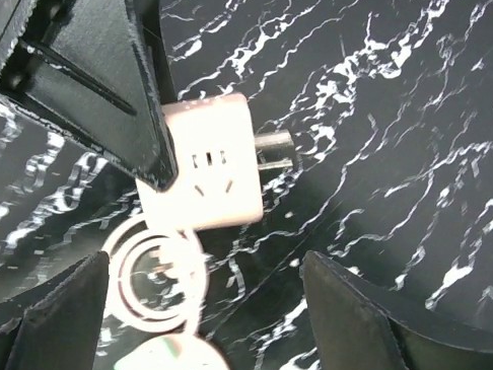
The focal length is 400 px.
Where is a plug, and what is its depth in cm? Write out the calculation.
Pixel: (216, 191)
Edges: (207, 99), (222, 226)
Size in pixels = √((222 - 207)² + (226 - 99)²) = 128 px
Actual size ≈ 6.0 cm
Distance from the camera = focal length · actual size / size in pixels = 400 · 6.0 / 128 = 18.8 cm
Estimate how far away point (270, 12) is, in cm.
47.5
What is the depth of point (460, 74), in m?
0.442
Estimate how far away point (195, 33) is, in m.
0.470
